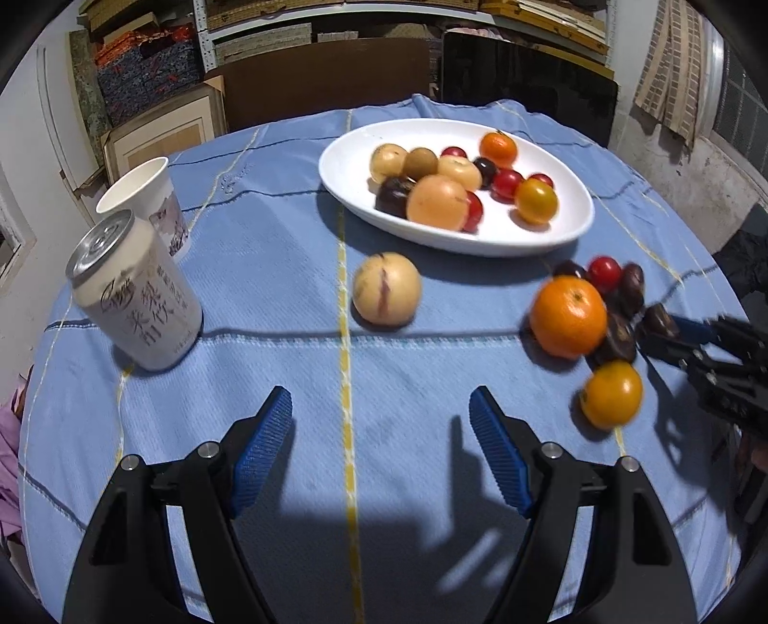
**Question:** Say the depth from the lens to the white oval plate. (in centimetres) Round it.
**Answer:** approx. 26 cm

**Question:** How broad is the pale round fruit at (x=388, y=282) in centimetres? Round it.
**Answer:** approx. 4 cm

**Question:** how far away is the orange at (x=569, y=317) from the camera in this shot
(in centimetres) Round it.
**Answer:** approx. 13 cm

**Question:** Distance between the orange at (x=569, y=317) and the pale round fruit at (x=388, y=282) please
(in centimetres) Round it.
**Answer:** approx. 10 cm

